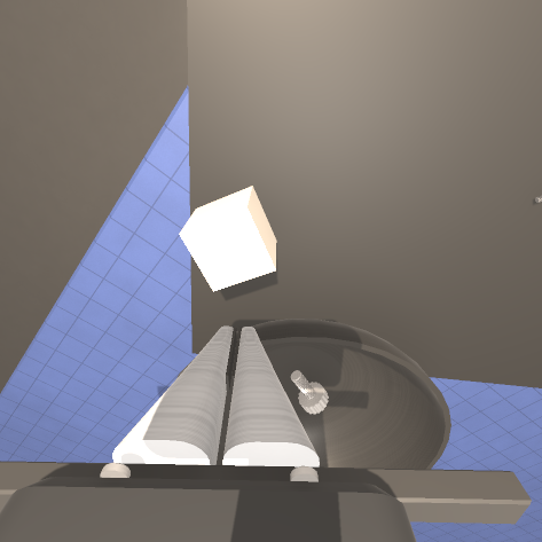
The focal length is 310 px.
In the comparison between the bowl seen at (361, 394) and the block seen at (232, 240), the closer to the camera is the block.
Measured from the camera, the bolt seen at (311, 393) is 21.0 cm away.
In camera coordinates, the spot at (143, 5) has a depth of 81.6 cm.
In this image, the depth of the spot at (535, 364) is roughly 21.5 cm.
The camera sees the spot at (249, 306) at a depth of 19.4 cm.
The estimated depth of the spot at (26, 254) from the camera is 122.1 cm.
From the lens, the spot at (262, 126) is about 14.1 cm away.
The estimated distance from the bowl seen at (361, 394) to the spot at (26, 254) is 144.1 cm.
